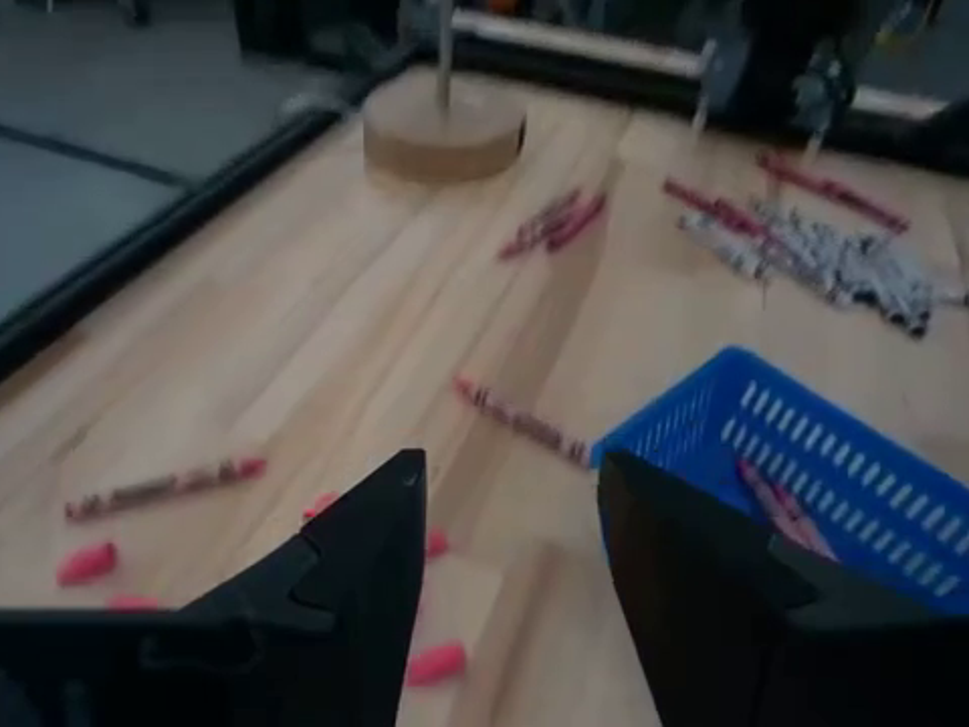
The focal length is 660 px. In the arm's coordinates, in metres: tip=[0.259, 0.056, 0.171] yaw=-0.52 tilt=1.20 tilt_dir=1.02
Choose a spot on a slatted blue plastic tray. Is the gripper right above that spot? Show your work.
Slatted blue plastic tray: pixel (919, 534)
Spot straight below the gripper: below the picture
Error right in the picture ~ 0.199 m
Error up in the picture ~ 0.095 m
Picture right, in the arm's axes = (cos(yaw), sin(yaw)) = (cos(-0.52), sin(-0.52)) = (0.868, -0.497)
Picture up, in the arm's axes = (-sin(yaw), cos(yaw)) = (0.497, 0.868)
Move = error right * picture right + error up * picture up = 0.199 * (0.868, -0.497) + 0.095 * (0.497, 0.868) = (0.220, -0.016) m
Goal = tip + move = (0.259, 0.056) + (0.220, -0.016) = (0.479, 0.040) m
Length of the move = sqrt(0.220**2 + (-0.016)**2) = 0.221 m
Lined up (within 0.02 m)? 0.221 >= 0.02, so no
